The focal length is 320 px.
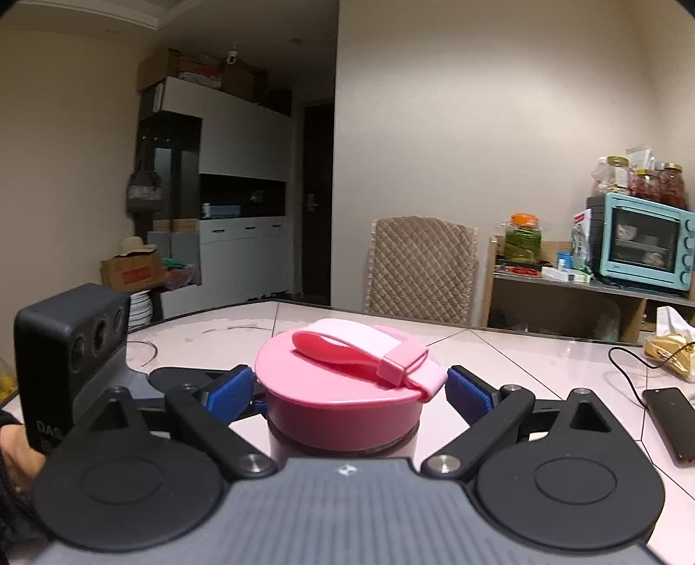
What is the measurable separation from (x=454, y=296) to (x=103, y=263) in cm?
204.6

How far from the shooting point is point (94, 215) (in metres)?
1.626

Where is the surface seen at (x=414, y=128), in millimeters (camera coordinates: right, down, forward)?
(285, -712, 1255)

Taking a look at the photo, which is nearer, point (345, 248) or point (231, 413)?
point (231, 413)

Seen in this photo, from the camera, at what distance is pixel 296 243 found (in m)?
3.253

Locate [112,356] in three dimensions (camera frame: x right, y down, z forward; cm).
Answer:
(-12.7, 3.4, 13.8)

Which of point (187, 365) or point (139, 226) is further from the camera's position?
point (139, 226)

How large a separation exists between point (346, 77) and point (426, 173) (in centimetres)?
63.6

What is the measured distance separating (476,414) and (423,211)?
130.4cm

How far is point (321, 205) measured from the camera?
3.113m

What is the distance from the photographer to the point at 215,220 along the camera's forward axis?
2.303 m

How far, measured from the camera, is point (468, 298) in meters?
1.171

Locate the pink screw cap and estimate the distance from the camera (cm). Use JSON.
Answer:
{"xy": [342, 391], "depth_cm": 12.0}

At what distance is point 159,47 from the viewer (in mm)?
1579

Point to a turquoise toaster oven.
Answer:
[643,241]

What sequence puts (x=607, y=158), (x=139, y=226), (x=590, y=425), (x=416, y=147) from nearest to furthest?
(x=590, y=425), (x=607, y=158), (x=416, y=147), (x=139, y=226)

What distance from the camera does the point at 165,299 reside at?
194.9 cm

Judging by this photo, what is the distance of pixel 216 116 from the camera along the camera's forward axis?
2.070 metres

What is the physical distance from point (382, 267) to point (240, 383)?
117.8 centimetres
